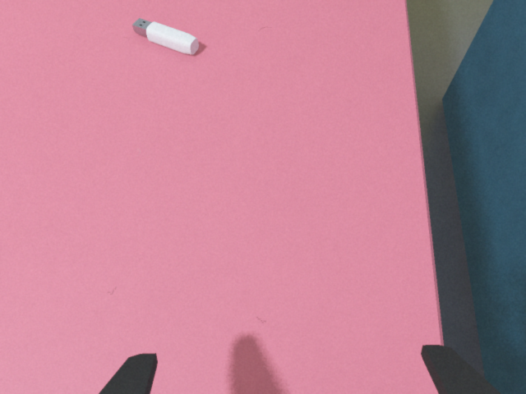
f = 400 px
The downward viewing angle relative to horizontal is 59°.
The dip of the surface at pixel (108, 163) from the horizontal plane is 0°.
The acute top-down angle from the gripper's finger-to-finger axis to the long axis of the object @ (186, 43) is 29°.
